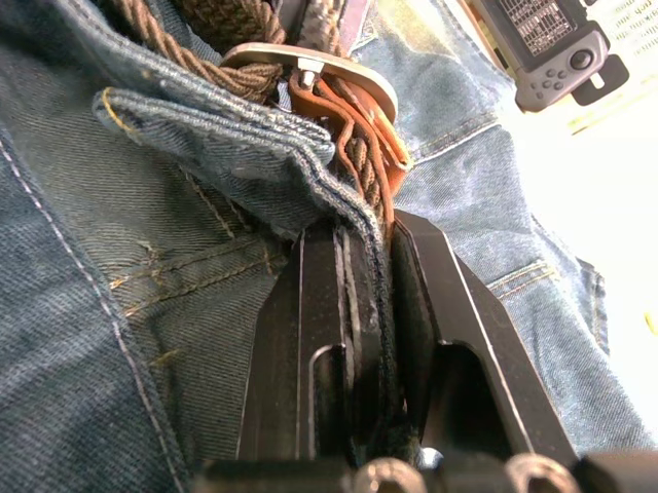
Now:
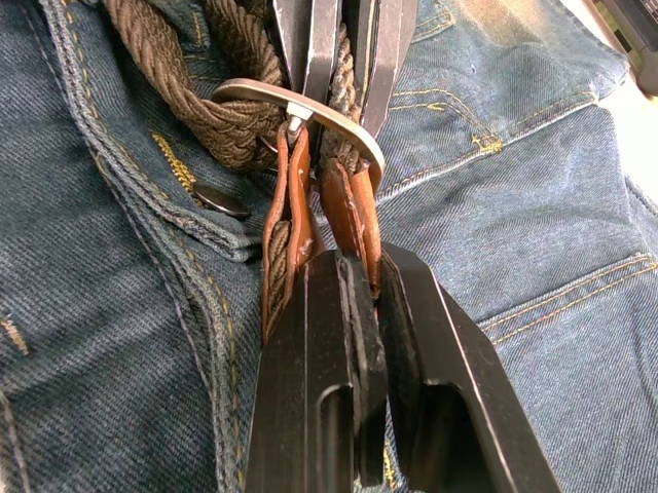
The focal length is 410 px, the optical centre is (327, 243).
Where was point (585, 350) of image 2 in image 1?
hidden
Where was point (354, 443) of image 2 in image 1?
on the gripper
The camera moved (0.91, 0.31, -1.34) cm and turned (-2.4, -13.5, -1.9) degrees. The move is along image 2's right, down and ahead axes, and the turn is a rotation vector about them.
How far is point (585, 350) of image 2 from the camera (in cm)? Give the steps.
In image 1: hidden, so can't triangulate
Depth by eye ≈ 16.9 cm
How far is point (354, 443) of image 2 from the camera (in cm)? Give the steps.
In image 1: it moves with the camera, so can't triangulate
Depth by eye ≈ 6.0 cm
